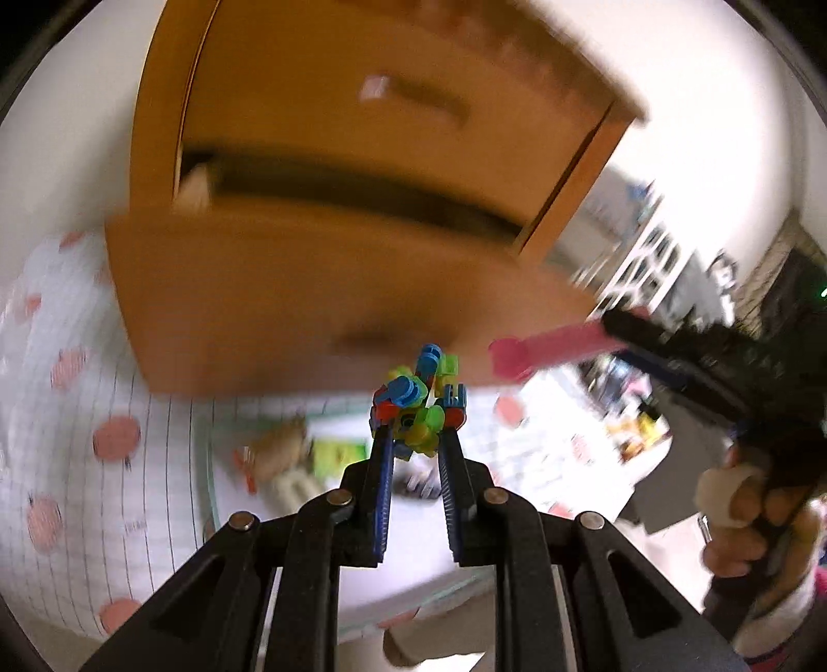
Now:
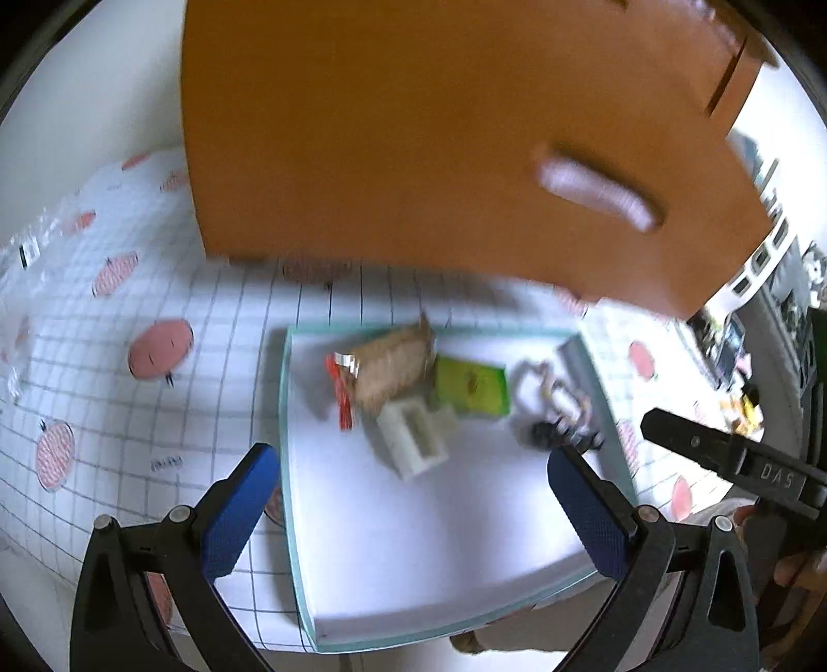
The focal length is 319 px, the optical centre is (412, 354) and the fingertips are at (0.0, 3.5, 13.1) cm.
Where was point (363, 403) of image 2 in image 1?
[261, 477]
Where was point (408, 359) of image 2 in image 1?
[289, 445]
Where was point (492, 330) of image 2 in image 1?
[361, 409]
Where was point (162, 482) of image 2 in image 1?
[135, 541]
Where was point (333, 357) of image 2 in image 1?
[236, 449]
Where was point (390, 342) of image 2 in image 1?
[275, 435]
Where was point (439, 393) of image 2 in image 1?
[316, 465]
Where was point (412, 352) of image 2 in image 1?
[291, 440]
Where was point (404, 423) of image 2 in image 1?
[291, 489]
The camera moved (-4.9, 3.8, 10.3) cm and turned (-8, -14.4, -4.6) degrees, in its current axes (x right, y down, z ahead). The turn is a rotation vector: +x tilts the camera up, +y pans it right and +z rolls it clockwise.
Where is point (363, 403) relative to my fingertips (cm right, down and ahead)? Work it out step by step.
Same point in image 1: (261, 477)
Lens distortion: too large to triangulate
Estimated depth ≈ 20.1 cm
Right of the camera = (x - centre x) * depth / focal length = (363 - 412) * 20.1 / 319 = -3.1 cm
Down from the camera = (y - centre y) * depth / focal length = (403 - 354) * 20.1 / 319 = 3.1 cm
Offset = (right, down, depth) - fingertips = (-3.1, 3.1, 20.1) - (0.0, 3.5, 13.1) = (-3.1, -0.4, 7.0) cm
Between the fingers? no
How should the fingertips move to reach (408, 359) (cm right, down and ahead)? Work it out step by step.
Same point in image 1: (289, 445)
Lens distortion: too large to triangulate
Estimated depth ≈ 22.5 cm
Right of the camera = (x - centre x) * depth / focal length = (408 - 412) * 22.5 / 319 = -0.3 cm
Down from the camera = (y - centre y) * depth / focal length = (359 - 354) * 22.5 / 319 = 0.4 cm
Offset = (right, down, depth) - fingertips = (-0.3, 0.4, 22.5) - (0.0, 3.5, 13.1) = (-0.3, -3.1, 9.4) cm
Between the fingers? no
